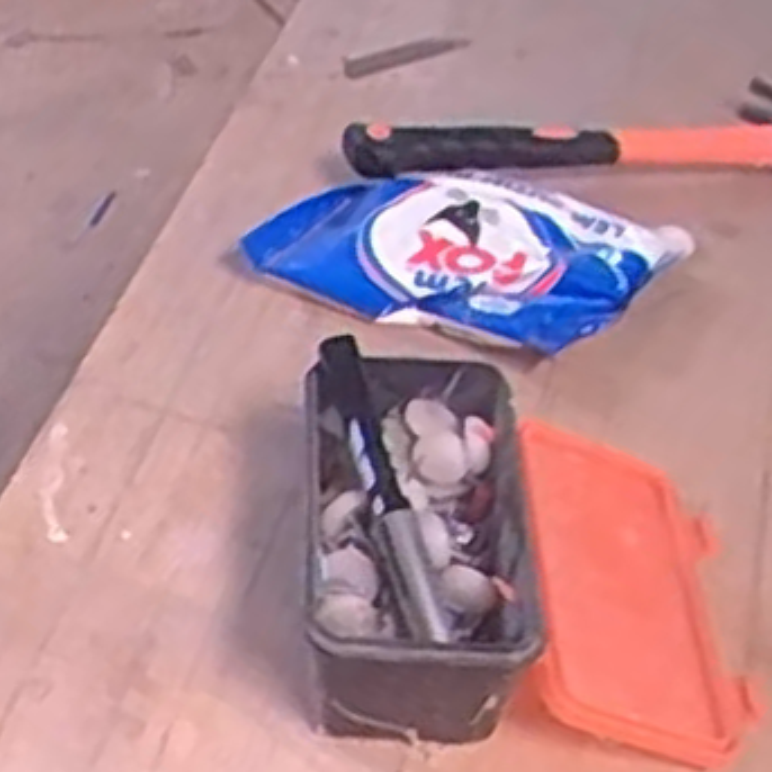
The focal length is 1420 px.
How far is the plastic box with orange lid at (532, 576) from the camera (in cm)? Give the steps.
Edge pixels: (305, 550), (715, 550)
Physical size ~ 15.1 cm
Size in pixels = 715 - 305 = 410 px
Distance from the camera = focal length * physical size / size in pixels = 1420 * 15.1 / 410 = 52.3 cm
